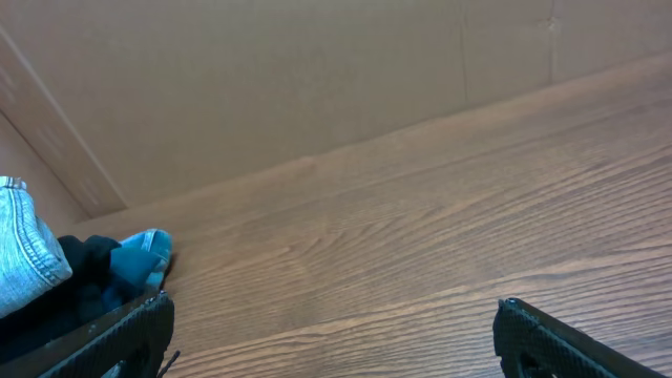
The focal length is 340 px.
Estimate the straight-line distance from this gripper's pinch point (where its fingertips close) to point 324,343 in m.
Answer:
0.208

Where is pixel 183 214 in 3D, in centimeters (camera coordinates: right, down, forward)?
(-25.9, 4.1, 57.0)

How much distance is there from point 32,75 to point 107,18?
0.167 metres

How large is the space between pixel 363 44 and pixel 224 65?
22.9 centimetres

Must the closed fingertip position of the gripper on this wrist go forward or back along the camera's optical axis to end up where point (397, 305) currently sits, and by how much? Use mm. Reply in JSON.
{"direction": "forward", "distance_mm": 198}

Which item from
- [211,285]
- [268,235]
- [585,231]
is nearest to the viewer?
[585,231]

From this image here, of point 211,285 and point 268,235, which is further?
point 268,235

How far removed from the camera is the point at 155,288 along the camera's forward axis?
39.0 centimetres

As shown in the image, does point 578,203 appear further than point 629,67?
No

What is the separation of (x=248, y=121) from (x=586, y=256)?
514mm

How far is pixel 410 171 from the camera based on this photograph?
0.478 metres

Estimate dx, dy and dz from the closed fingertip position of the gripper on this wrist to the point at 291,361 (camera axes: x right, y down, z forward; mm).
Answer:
(-37, 105, 180)

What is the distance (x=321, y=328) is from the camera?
0.296m

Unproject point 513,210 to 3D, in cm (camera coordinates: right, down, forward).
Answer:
(18.3, 2.1, 35.2)

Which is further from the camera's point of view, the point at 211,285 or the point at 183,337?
the point at 211,285

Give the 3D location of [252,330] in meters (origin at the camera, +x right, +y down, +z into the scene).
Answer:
(-0.079, 0.130, 0.315)

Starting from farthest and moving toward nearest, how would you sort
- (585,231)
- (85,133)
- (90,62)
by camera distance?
(85,133)
(90,62)
(585,231)

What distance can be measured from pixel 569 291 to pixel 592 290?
15 millimetres

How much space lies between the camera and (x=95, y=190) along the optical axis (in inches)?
25.61

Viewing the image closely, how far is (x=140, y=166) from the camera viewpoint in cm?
63.0

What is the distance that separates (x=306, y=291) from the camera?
0.339 metres

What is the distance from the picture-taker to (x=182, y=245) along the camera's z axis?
19.09 inches

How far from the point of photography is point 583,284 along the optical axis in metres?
0.261

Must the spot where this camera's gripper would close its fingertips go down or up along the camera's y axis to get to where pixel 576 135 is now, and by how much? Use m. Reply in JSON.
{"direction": "up", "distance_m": 0.104}

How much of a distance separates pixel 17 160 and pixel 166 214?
277 mm

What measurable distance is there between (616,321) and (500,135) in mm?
311

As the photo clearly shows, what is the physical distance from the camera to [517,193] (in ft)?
1.223
